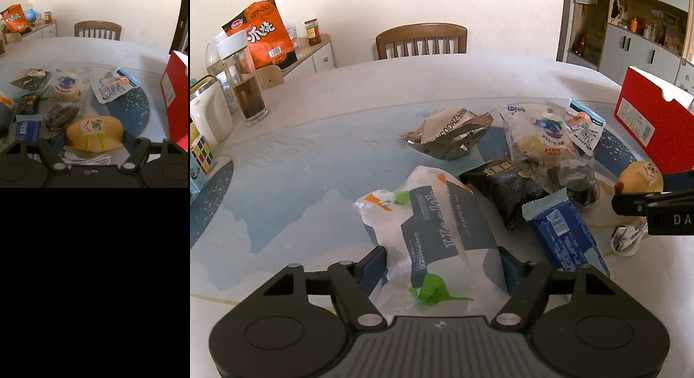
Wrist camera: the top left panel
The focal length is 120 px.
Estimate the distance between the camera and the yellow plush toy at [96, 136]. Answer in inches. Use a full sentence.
From the lens, the yellow plush toy at [96, 136] is about 4.5 in away.
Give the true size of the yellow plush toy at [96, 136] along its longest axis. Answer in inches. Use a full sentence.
The physical length of the yellow plush toy at [96, 136] comes to roughly 2.4 in.
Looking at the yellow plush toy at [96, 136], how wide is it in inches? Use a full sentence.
Measured across, the yellow plush toy at [96, 136] comes to 1.5 in.
